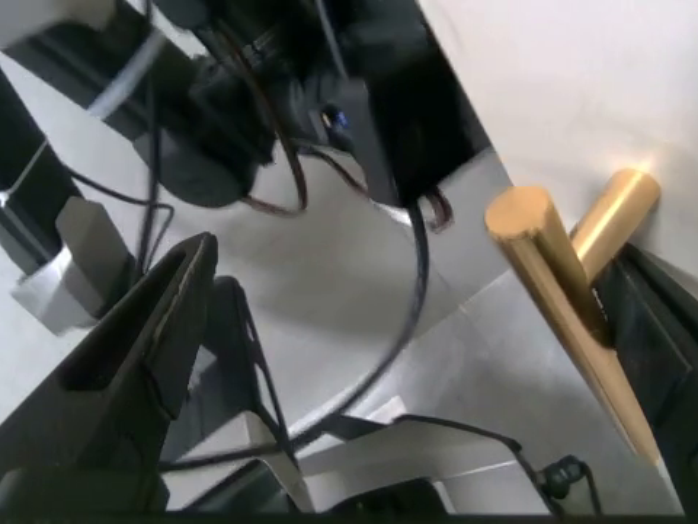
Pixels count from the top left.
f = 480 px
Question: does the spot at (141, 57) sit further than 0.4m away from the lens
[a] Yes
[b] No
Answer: [b] No

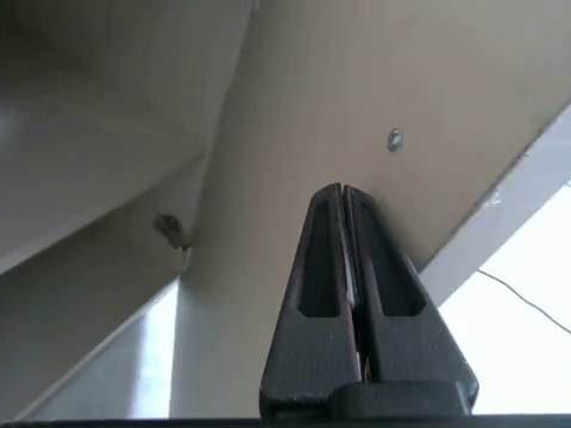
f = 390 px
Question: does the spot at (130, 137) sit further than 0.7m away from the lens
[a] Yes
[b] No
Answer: [b] No

